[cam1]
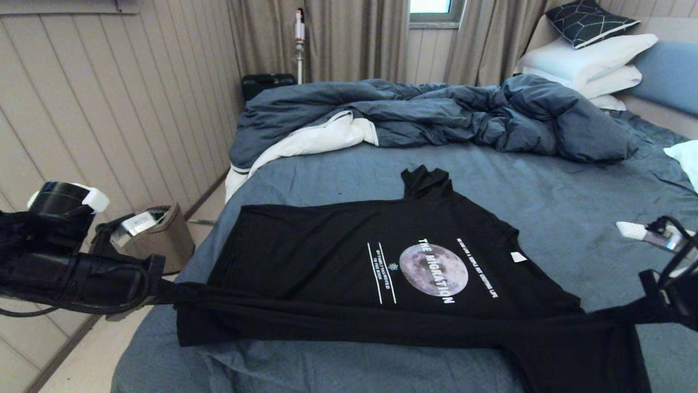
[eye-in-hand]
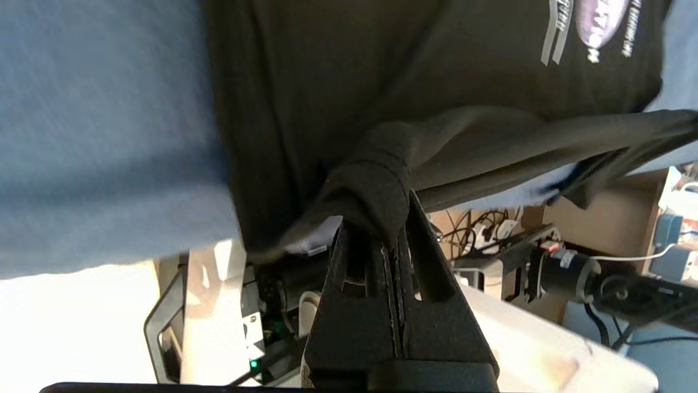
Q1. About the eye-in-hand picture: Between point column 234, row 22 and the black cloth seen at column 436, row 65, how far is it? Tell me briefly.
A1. About 0.138 m, straight-line.

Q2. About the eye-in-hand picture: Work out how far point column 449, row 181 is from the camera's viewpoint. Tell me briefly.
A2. Depth: 0.227 m.

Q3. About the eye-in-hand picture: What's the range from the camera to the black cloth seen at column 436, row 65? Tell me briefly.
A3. About 0.237 m.

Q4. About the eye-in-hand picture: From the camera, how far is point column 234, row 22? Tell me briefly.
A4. Its depth is about 0.151 m.

